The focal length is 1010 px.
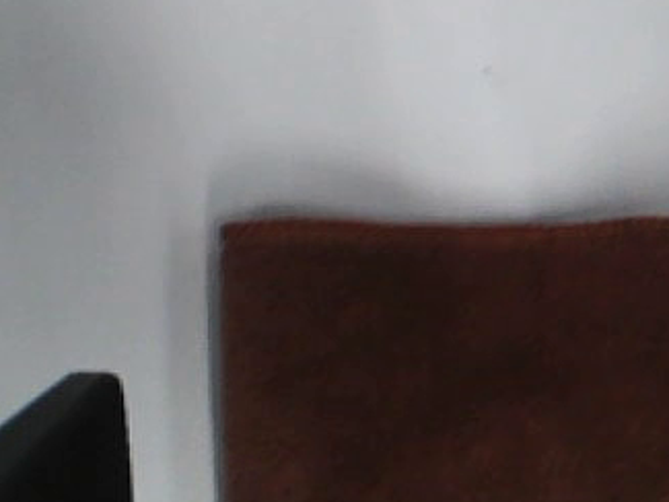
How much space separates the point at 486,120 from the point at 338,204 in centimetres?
4.8

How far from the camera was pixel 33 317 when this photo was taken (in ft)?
0.709

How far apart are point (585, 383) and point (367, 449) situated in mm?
65

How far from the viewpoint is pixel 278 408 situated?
0.234 m

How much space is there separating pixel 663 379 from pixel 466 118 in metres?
0.092

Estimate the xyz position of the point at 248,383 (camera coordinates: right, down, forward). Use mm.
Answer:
(-19, 29, 231)

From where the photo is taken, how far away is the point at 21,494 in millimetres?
95

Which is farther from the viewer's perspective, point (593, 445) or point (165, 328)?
point (593, 445)

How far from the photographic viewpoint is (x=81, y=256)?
8.66 inches

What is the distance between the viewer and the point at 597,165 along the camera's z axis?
0.898 ft

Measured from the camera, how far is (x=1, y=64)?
0.704ft

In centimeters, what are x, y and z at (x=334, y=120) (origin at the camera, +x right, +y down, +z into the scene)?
(0.0, -3.1, 24.3)

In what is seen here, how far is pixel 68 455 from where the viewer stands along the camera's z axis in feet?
0.343

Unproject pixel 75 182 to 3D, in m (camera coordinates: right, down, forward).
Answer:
(-0.054, -0.015, 0.220)

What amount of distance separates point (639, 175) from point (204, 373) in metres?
0.133

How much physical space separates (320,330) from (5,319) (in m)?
0.067

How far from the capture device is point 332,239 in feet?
0.786

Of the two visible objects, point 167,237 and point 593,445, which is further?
point 593,445

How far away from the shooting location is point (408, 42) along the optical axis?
0.825 ft

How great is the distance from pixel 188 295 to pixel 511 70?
10.3 cm
